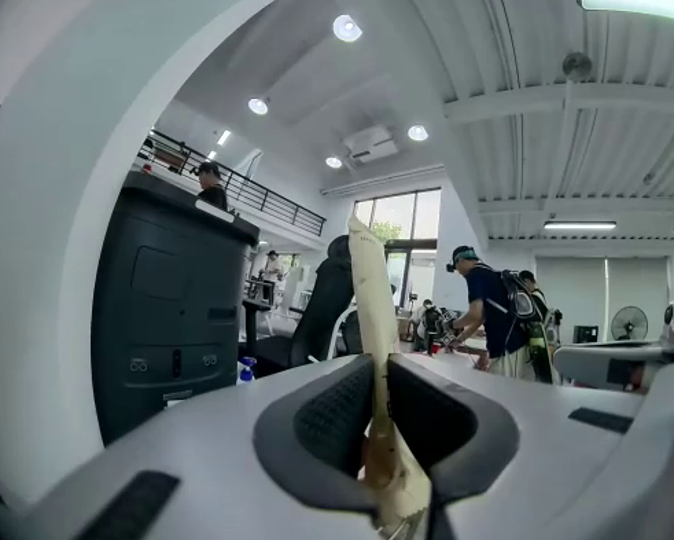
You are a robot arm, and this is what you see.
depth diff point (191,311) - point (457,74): -42.8 centimetres.
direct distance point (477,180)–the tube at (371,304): 287.3 centimetres.
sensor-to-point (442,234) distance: 435.5 centimetres.
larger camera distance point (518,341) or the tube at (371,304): Point (518,341).
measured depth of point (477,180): 209.9 centimetres.
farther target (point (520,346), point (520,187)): Point (520,187).
